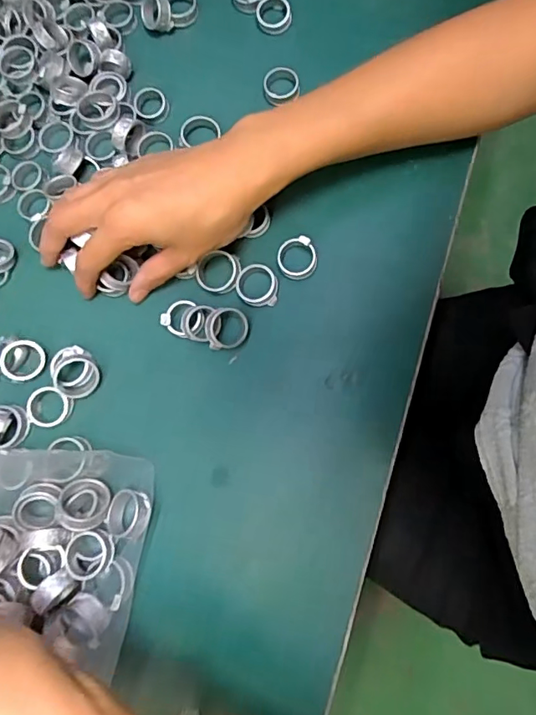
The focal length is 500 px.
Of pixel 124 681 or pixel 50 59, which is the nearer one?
pixel 124 681

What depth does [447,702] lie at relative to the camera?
3.183 ft

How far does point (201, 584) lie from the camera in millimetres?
317

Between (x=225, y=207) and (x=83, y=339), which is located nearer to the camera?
(x=225, y=207)

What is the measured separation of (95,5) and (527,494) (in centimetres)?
46.4

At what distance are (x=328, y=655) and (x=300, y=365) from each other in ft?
0.53

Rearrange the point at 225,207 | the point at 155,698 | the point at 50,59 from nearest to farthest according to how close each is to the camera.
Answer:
the point at 225,207 < the point at 155,698 < the point at 50,59

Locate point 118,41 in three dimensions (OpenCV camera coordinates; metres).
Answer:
(-0.114, -0.242, 0.363)

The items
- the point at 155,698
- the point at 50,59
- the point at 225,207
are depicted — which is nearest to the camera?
the point at 225,207

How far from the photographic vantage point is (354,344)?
0.32 meters

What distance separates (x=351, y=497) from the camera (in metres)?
0.31

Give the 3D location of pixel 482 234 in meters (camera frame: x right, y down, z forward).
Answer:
(0.485, -0.280, 1.067)

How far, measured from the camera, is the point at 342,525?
309 millimetres

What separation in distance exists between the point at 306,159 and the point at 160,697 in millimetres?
305

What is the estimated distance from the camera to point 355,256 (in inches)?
12.76

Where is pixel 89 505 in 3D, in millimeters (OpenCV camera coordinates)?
(-105, 85, 328)

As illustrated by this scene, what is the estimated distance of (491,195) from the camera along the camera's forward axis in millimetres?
1009

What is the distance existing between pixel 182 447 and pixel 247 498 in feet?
0.16

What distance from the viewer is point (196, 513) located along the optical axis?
0.32 m

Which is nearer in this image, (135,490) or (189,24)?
(135,490)

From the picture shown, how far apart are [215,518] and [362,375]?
0.12 metres

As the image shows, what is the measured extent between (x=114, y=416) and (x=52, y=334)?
7.0 cm

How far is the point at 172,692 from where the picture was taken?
1.018 ft
